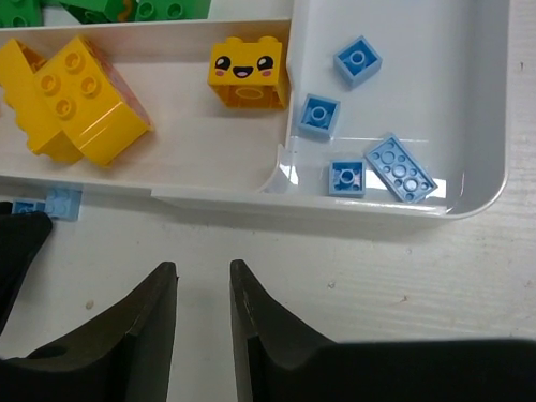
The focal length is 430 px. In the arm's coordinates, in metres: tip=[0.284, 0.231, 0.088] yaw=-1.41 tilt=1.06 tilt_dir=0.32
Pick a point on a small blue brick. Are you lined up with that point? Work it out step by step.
Small blue brick: pixel (390, 159)
Where the gripper would land if it went straight down: (243, 274)
Gap right in the image: about 0.071 m
Gap up in the image: about 0.051 m
Image right, in the arm's axes = (cos(yaw), sin(yaw)) = (cos(-1.41), sin(-1.41)) = (0.160, -0.987)
Image up, in the arm's axes = (-sin(yaw), cos(yaw)) = (0.987, 0.160)
Move = gap right * image right + gap up * image up = 0.071 * (0.160, -0.987) + 0.051 * (0.987, 0.160) = (0.062, -0.062) m
Target = tip + move = (0.284, 0.231) + (0.062, -0.062) = (0.346, 0.169) m
Length of the move = sqrt(0.062^2 + (-0.062)^2) = 0.088 m
Lined up (within 0.02 m)? 0.088 >= 0.02, so no
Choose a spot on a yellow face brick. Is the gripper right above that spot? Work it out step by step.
Yellow face brick: pixel (248, 73)
Where the gripper would land if it went straight down: (243, 274)
Gap right in the image: about 0.013 m
Gap up in the image: about 0.085 m
Image right, in the arm's axes = (cos(yaw), sin(yaw)) = (cos(-1.41), sin(-1.41)) = (0.160, -0.987)
Image up, in the arm's axes = (-sin(yaw), cos(yaw)) = (0.987, 0.160)
Move = gap right * image right + gap up * image up = 0.013 * (0.160, -0.987) + 0.085 * (0.987, 0.160) = (0.086, 0.001) m
Target = tip + move = (0.284, 0.231) + (0.086, 0.001) = (0.370, 0.232) m
Length of the move = sqrt(0.086^2 + 0.001^2) = 0.086 m
Lined up (within 0.02 m)? 0.086 >= 0.02, so no
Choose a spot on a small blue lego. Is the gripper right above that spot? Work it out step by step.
Small blue lego: pixel (357, 61)
Where the gripper would land if it went straight down: (243, 274)
Gap right in the image: about 0.060 m
Gap up in the image: about 0.100 m
Image right, in the arm's axes = (cos(yaw), sin(yaw)) = (cos(-1.41), sin(-1.41)) = (0.160, -0.987)
Image up, in the arm's axes = (-sin(yaw), cos(yaw)) = (0.987, 0.160)
Move = gap right * image right + gap up * image up = 0.060 * (0.160, -0.987) + 0.100 * (0.987, 0.160) = (0.108, -0.043) m
Target = tip + move = (0.284, 0.231) + (0.108, -0.043) = (0.392, 0.188) m
Length of the move = sqrt(0.108^2 + (-0.043)^2) = 0.116 m
Lined up (within 0.02 m)? 0.116 >= 0.02, so no
